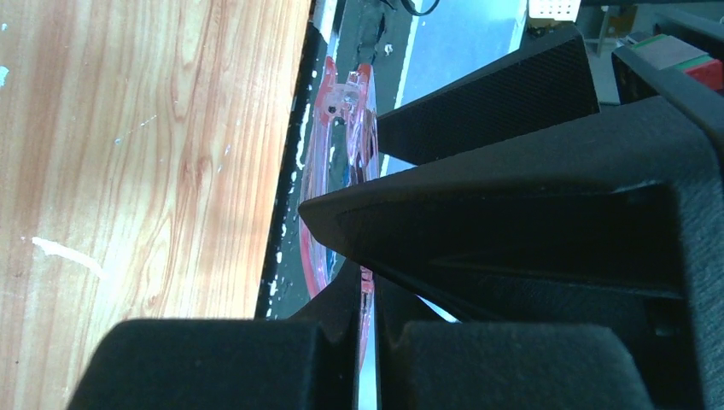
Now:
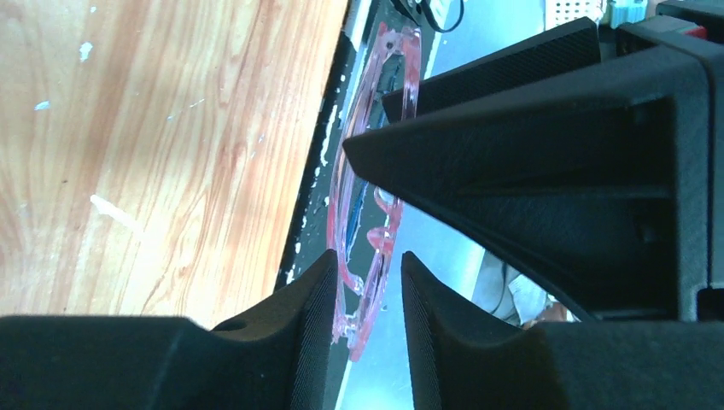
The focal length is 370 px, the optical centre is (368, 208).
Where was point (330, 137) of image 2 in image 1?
[305, 138]
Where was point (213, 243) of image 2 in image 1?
[183, 268]
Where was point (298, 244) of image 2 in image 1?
[279, 254]
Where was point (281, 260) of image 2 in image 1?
[262, 271]
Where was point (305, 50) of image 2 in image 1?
[269, 49]
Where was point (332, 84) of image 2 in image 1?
[303, 81]
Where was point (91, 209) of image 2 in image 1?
[35, 252]
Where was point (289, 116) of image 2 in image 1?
[257, 122]
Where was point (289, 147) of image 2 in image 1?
[259, 155]
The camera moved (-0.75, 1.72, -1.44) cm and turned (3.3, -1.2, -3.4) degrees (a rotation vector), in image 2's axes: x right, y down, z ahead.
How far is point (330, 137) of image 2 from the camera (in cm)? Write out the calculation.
Match in image 1: (305, 138)
Lens distortion: small
Corrected for the turn = (305, 138) rotated by (-3.3, 1.2, 3.4) degrees = (317, 157)
Shift in y = 157 - 137 = 20 px
Pixels from centre = 157 - 208 = -51 px
Depth = (focal length · move down - pixels from centre · move ahead) / shift = (370 · 1.72 - (-51) · (-1.44)) / 20 = (636.4 - 73.44) / 20 = 562.96 / 20 = 28.1 cm
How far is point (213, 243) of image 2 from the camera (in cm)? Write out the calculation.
Match in image 1: (183, 268)
Lens distortion: small
Corrected for the turn = (183, 268) rotated by (-3.3, 1.2, 3.4) degrees = (187, 278)
Shift in y = 278 - 243 = 35 px
Pixels from centre = 278 - 208 = 70 px
Depth = (focal length · move down - pixels from centre · move ahead) / shift = (370 · 1.72 - 70 · (-1.44)) / 35 = (636.4 - (-100.8)) / 35 = 737.2 / 35 = 21.1 cm
